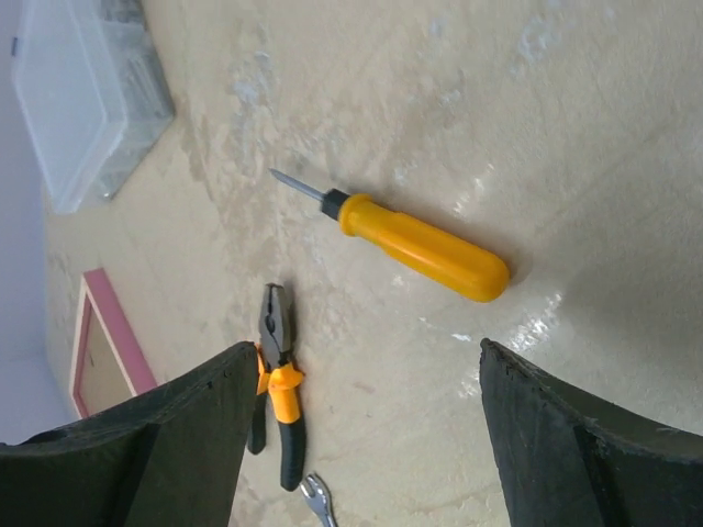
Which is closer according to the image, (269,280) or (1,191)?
(269,280)

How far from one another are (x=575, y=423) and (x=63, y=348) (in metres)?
0.91

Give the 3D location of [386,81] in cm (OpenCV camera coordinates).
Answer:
(1.4, -7.2, 18.8)

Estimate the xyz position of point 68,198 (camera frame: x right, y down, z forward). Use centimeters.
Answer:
(-23.6, -5.4, 40.7)

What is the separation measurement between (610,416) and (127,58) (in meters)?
0.33

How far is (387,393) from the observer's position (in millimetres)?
228

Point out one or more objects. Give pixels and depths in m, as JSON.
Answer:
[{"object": "screwdriver", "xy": [428, 249], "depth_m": 0.171}]

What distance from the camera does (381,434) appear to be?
0.24m

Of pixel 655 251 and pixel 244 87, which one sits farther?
pixel 244 87

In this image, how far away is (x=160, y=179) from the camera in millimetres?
366

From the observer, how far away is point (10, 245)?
72.9 centimetres

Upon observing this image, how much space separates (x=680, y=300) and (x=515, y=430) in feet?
0.21

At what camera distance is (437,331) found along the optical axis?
0.645 feet

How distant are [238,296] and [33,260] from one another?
0.63 meters

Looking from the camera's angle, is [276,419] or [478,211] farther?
[276,419]

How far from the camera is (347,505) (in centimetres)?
27.7

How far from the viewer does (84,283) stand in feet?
1.74

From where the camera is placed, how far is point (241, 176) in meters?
0.28
